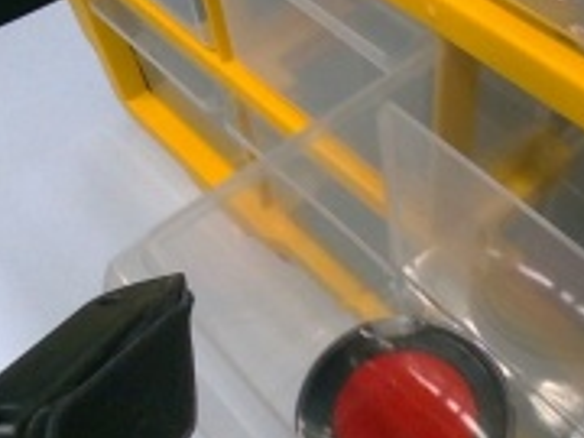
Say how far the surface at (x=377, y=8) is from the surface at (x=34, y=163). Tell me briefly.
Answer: The estimated distance from the surface at (x=34, y=163) to the surface at (x=377, y=8) is 321 mm.
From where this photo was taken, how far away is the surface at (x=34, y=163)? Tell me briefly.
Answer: The surface at (x=34, y=163) has a depth from the camera of 458 mm.
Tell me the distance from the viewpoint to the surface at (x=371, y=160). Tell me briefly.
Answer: The estimated depth of the surface at (x=371, y=160) from the camera is 186 mm.
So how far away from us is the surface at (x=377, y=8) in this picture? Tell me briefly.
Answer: The depth of the surface at (x=377, y=8) is 189 mm.
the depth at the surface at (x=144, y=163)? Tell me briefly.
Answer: The camera sees the surface at (x=144, y=163) at a depth of 446 mm.
